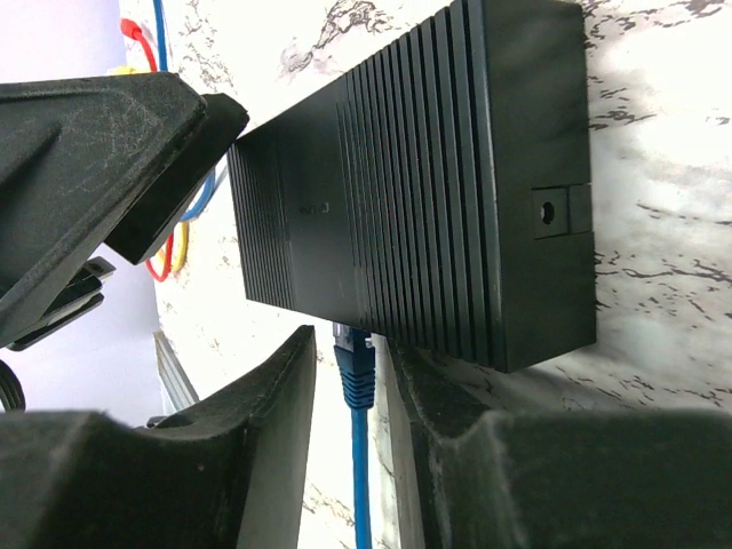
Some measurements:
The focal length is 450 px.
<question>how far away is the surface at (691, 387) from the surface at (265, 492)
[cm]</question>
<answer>7.7 cm</answer>
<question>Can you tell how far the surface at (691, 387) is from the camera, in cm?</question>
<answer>7.9 cm</answer>
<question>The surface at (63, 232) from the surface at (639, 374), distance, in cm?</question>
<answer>14.0 cm</answer>
